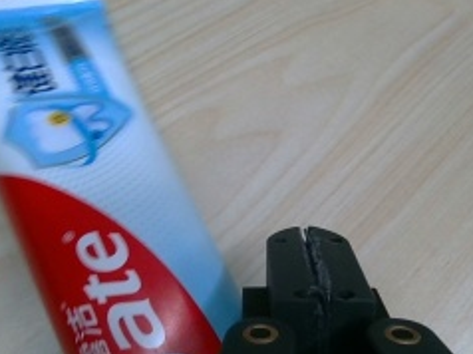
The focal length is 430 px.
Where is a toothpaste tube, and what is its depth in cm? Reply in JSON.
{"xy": [134, 279], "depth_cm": 11.0}
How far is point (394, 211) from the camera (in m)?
0.145
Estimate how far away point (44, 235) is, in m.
0.111
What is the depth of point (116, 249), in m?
0.112
